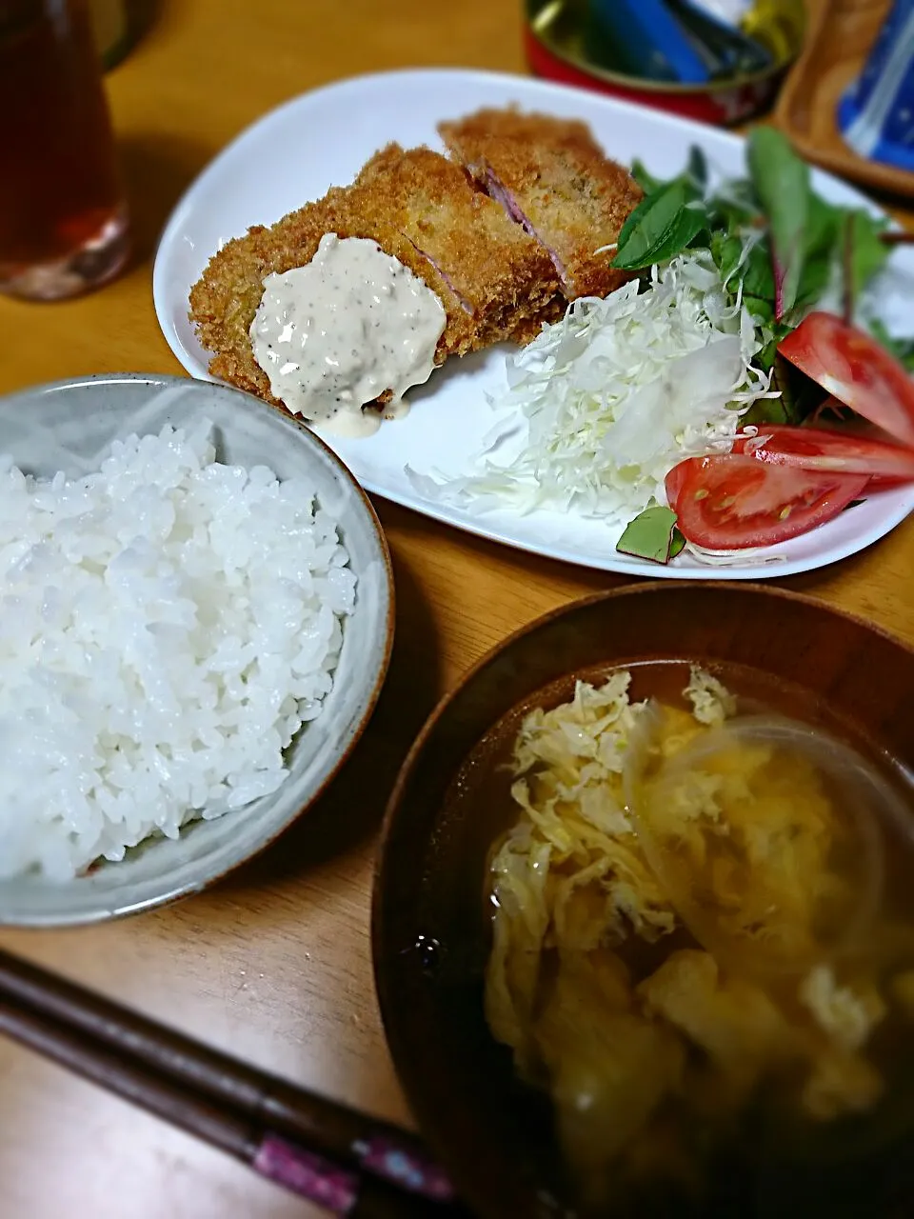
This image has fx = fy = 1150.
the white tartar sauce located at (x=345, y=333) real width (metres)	0.05
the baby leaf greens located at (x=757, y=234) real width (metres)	0.07
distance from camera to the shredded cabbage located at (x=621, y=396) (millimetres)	334
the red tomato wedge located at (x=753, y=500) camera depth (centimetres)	31
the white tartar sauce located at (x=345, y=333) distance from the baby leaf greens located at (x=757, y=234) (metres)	0.12
